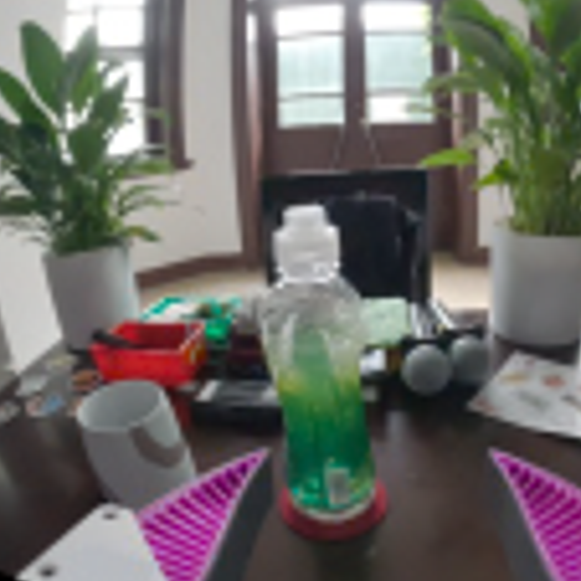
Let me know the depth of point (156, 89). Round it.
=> Roughly 11 feet.
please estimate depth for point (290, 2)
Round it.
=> Roughly 11 feet.
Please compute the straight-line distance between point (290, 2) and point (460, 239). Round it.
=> Roughly 8 feet.
